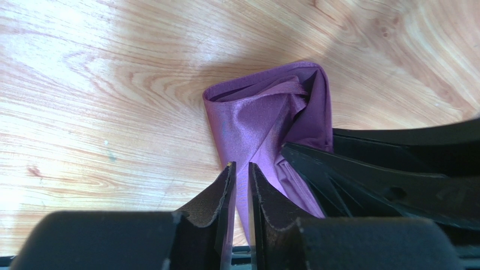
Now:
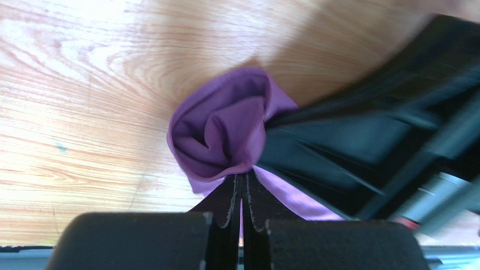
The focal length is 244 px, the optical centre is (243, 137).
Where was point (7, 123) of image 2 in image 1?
[75, 138]
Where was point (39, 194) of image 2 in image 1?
[83, 200]
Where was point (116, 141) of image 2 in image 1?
[157, 151]
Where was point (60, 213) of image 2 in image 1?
hidden
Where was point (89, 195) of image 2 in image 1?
[124, 200]
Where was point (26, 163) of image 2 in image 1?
[80, 172]
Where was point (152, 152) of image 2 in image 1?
[183, 160]
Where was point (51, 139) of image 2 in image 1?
[105, 150]
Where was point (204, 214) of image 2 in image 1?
on the gripper
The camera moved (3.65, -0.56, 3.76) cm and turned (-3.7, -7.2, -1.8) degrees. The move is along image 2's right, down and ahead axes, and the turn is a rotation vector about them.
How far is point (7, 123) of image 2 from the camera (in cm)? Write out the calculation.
In image 1: (75, 138)
Lens distortion: small
Corrected for the turn = (75, 138) rotated by (3.7, 7.2, 1.8) degrees = (117, 118)
Disparity in x = 117 − 7 = 110 px
Pixels from centre = 117 − 243 = -126 px
Depth = (focal length × move right − pixels from centre × move ahead) / disparity = (244 × 3.65 − (-126) × 3.76) / 110 = (890.6 − (-473.76)) / 110 = 1364.36 / 110 = 12.4 cm
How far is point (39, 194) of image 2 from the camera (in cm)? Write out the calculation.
In image 1: (83, 200)
Lens distortion: small
Corrected for the turn = (83, 200) rotated by (3.7, 7.2, 1.8) degrees = (124, 176)
Disparity in x = 124 − 39 = 85 px
Pixels from centre = 124 − 243 = -119 px
Depth = (focal length × move right − pixels from centre × move ahead) / disparity = (244 × 3.65 − (-119) × 3.76) / 85 = (890.6 − (-447.44)) / 85 = 1338.04 / 85 = 15.7 cm
